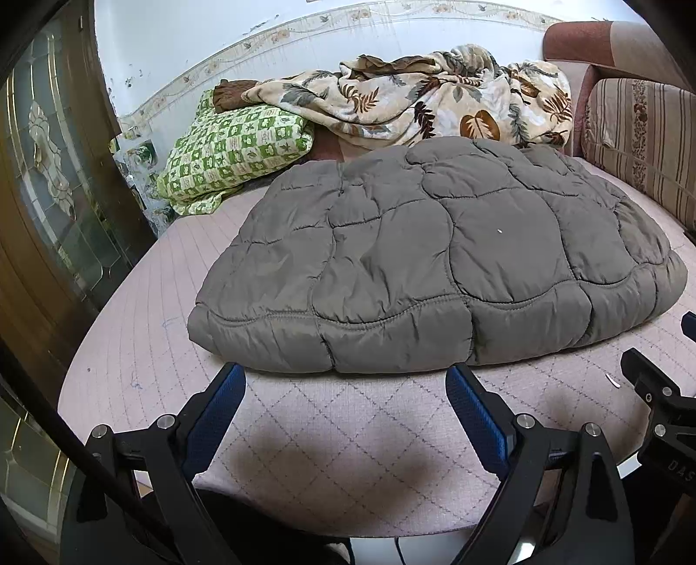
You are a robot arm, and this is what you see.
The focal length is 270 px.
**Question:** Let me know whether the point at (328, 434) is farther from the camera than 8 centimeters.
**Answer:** yep

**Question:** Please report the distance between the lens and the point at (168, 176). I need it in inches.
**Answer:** 24.9 inches

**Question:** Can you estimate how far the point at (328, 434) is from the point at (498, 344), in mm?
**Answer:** 138 millimeters

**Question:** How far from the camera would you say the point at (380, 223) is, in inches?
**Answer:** 8.2 inches

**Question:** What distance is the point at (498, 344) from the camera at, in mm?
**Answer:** 157 millimeters

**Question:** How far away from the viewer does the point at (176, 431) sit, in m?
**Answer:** 0.062 meters

